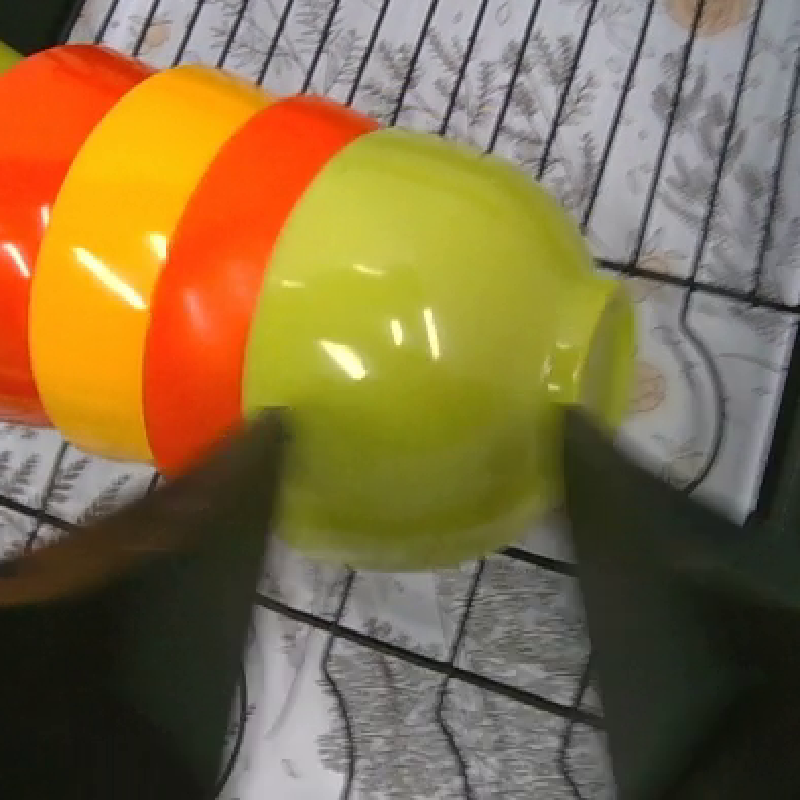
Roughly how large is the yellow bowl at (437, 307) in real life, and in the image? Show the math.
Physical size ≈ 9.0 cm
Edges: (388, 568), (490, 159)
Size in pixels = √((490 - 388)² + (568 - 159)²) = 422 px
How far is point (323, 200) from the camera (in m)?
0.155
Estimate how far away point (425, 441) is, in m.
0.148
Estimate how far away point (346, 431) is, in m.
0.150
